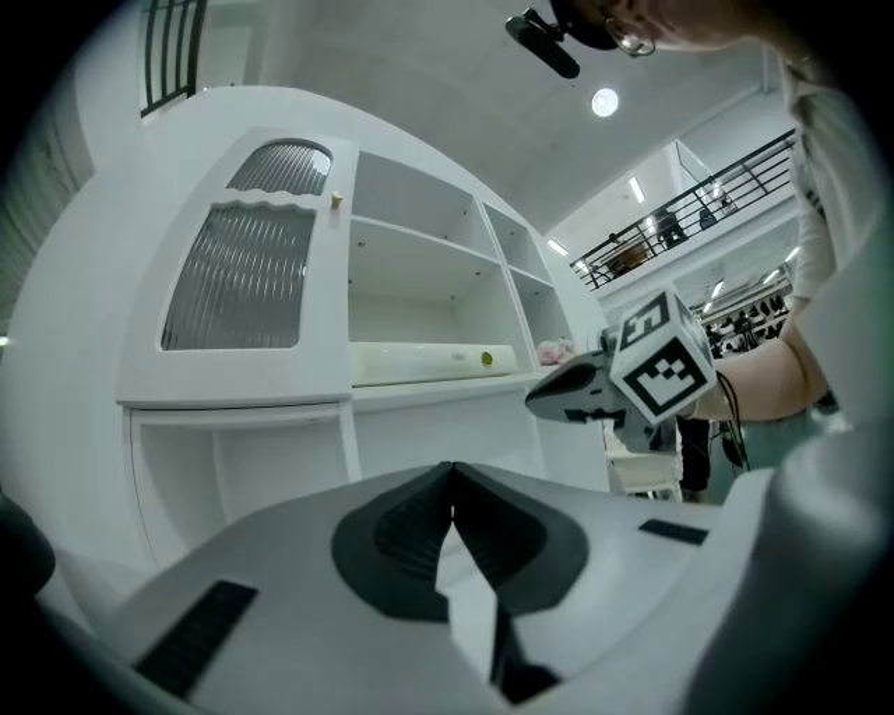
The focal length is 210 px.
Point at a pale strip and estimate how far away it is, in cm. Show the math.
Position in the image: (421, 365)
Edge pixels: (434, 344), (434, 381)
Apparent span = 381 − 344 = 37 px
Actual span ≈ 5.7 cm
Depth = focal length × actual span / apparent span = 210 × 5.7 / 37 = 32.4 cm
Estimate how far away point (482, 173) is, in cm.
331.1
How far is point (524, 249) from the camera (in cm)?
76.8
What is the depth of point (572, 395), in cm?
21.3
